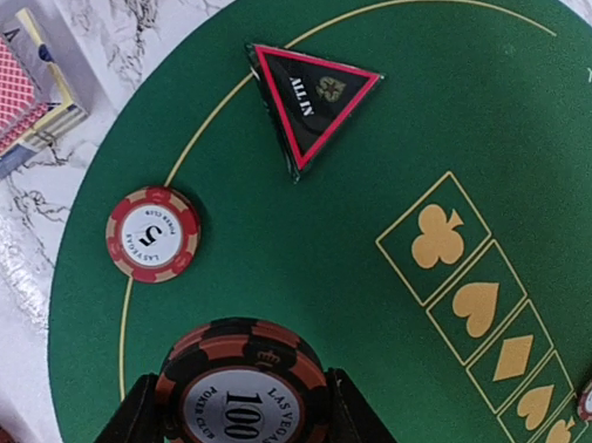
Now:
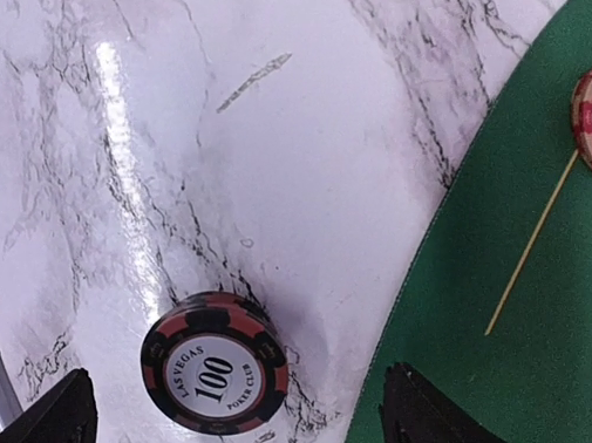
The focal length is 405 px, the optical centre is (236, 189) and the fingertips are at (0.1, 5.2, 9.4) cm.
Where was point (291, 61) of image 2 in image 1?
out of view
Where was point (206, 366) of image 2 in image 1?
out of view
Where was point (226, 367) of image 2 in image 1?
out of view
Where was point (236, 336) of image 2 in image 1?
out of view
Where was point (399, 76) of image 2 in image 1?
out of view
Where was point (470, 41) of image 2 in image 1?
[30, 231]
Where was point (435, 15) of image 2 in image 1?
[6, 225]
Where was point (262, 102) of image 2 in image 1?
out of view
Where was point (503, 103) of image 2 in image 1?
[60, 264]
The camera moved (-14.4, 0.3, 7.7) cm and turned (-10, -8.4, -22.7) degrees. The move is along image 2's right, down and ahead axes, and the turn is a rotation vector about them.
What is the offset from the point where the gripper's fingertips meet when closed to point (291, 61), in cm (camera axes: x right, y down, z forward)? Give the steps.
Match in image 1: out of view, so can't triangulate
Estimated depth ≈ 11.8 cm
Right of the camera ≈ 1.7 cm
Down from the camera ≈ -3.9 cm
Offset = (right, down, depth) − fingertips = (1.7, -3.9, 11.8) − (0.1, 5.2, 9.4) = (1.6, -9.1, 2.4) cm
Would the fingertips close on that exact spot? no
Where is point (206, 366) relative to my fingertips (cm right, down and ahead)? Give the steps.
Match in image 1: out of view, so can't triangulate
Estimated depth ≈ 9.8 cm
Right of the camera ≈ -0.8 cm
Down from the camera ≈ 4.6 cm
Offset = (right, down, depth) − fingertips = (-0.8, 4.6, 9.8) − (0.1, 5.2, 9.4) = (-0.9, -0.6, 0.4) cm
Would the fingertips close on that exact spot? maybe
